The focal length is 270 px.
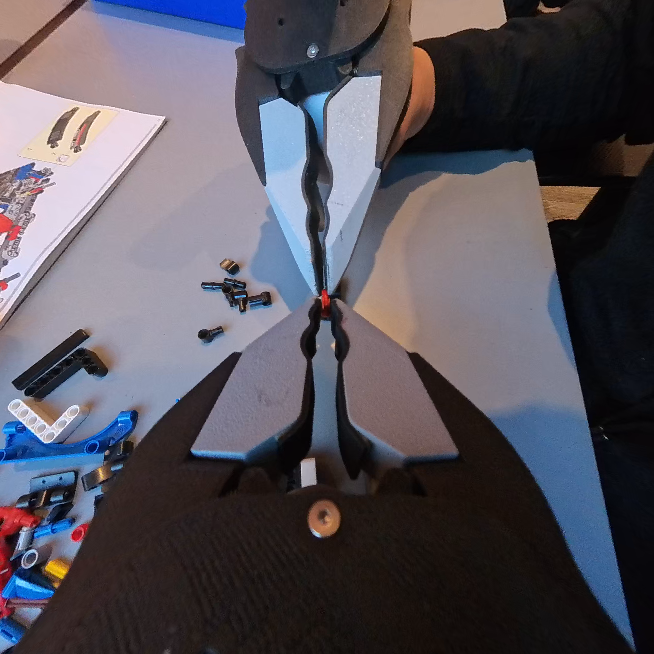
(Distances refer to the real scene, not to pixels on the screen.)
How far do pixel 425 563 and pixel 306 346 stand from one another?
70 millimetres

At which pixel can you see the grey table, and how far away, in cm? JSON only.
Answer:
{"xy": [442, 283], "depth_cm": 20.7}

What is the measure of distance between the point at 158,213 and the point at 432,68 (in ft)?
0.79

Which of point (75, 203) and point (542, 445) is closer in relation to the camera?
point (542, 445)

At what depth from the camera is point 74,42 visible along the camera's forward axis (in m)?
0.34

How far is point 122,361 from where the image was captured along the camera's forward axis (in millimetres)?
182

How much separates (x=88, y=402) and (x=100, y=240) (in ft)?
0.43

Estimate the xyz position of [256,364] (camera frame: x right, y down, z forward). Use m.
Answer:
(-0.023, 0.012, 0.090)

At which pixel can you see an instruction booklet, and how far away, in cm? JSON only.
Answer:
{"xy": [71, 177], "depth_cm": 24.5}

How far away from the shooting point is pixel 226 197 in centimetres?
24.0

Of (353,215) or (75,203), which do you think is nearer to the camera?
(353,215)

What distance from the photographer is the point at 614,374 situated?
15.9 centimetres

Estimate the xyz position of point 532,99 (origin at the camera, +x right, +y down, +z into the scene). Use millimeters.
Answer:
(168, -186, 224)

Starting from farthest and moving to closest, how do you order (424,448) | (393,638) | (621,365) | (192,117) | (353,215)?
(192,117) → (621,365) → (353,215) → (424,448) → (393,638)

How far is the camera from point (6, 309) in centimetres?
19.2

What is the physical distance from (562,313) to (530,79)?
186 mm

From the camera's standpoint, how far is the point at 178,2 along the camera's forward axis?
1.149 feet

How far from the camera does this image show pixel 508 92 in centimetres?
21.9

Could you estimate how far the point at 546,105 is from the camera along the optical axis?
0.23 m
